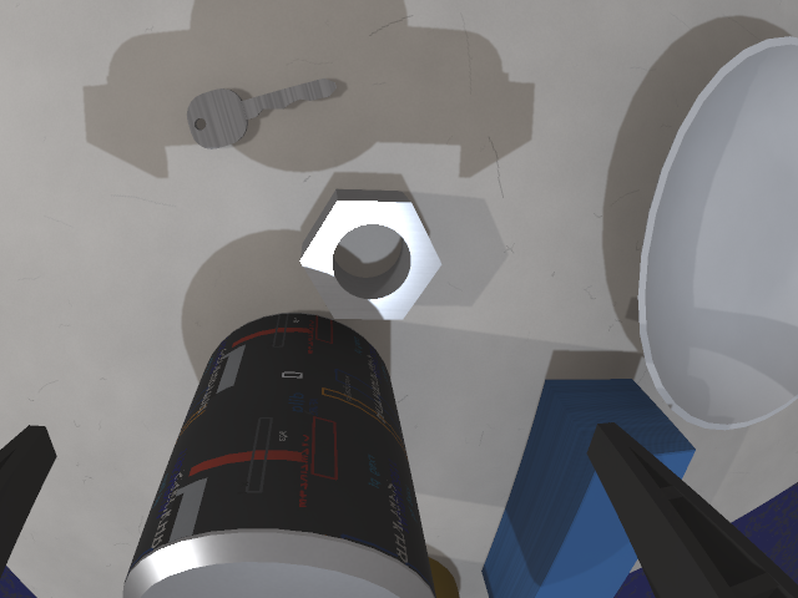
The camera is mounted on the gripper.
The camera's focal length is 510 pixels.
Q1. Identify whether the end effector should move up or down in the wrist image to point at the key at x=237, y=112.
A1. up

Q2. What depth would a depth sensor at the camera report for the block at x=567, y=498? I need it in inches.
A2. 6.6

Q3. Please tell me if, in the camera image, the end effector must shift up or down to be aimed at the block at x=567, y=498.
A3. down

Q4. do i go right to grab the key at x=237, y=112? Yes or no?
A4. No.

